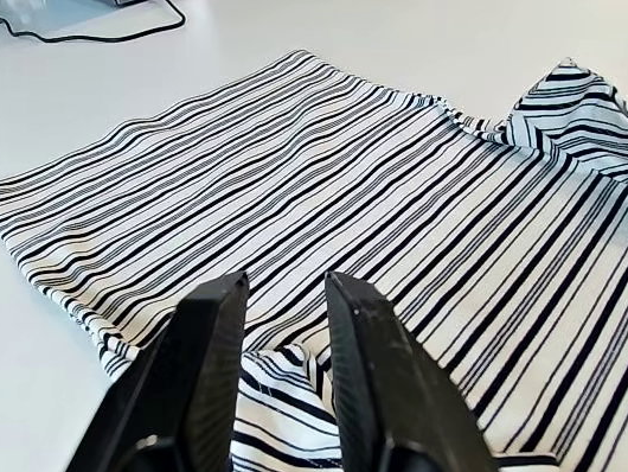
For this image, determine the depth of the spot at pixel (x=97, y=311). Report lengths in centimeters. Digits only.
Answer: 18.1
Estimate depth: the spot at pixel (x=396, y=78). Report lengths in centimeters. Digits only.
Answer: 36.0
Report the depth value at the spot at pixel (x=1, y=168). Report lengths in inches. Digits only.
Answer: 10.8
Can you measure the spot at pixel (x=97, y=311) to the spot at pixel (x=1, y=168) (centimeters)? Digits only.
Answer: 18.3
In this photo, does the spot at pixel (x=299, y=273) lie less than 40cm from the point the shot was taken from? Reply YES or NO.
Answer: YES.
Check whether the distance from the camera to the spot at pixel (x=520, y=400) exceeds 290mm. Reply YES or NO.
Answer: NO.
